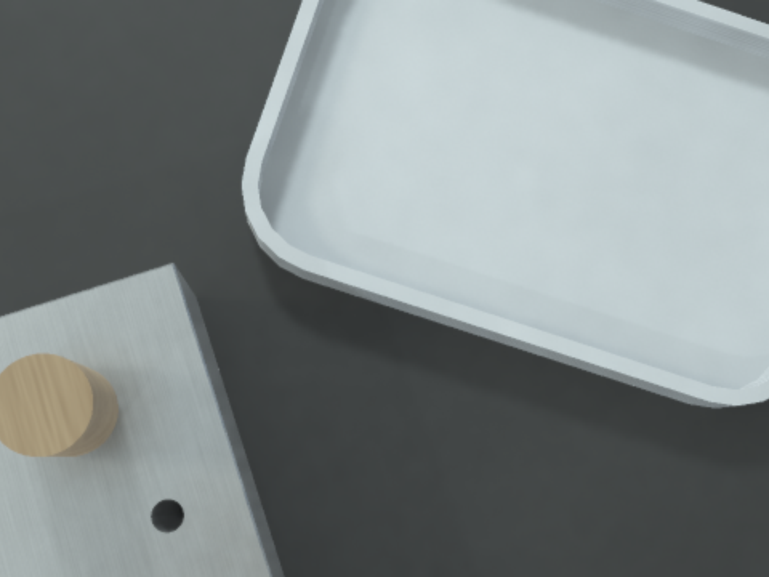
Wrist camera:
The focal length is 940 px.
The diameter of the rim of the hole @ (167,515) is 0.3 inches.
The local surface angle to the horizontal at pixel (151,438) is 0 degrees.
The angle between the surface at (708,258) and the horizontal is 0 degrees.
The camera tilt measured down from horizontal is 79 degrees.
